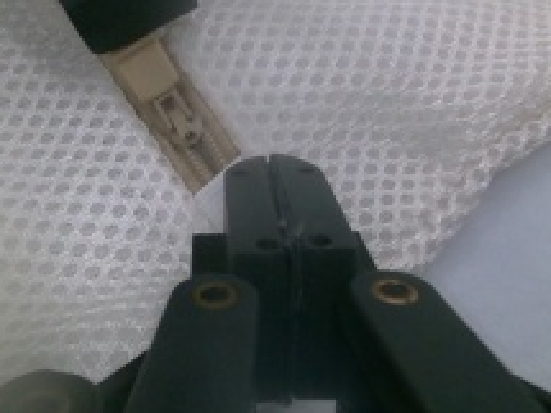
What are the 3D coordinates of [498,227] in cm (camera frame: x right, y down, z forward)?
(4.8, 0.4, 12.7)

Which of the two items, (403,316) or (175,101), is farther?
(175,101)

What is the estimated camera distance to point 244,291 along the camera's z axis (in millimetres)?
67

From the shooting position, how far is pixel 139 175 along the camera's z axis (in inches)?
3.62

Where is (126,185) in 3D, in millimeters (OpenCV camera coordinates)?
(-25, -3, 91)

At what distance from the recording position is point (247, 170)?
91 mm

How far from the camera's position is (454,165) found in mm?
99

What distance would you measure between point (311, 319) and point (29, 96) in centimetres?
6.4

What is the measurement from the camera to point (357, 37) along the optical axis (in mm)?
106

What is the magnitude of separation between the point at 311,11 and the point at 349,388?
0.074 m

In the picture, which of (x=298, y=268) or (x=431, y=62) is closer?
(x=298, y=268)

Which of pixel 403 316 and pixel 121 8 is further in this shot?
pixel 121 8

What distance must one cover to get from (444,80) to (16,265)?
0.080 m

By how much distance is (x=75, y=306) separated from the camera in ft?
0.272

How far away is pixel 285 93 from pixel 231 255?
0.039m

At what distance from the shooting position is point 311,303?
0.075 meters

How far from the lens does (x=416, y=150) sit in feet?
0.323
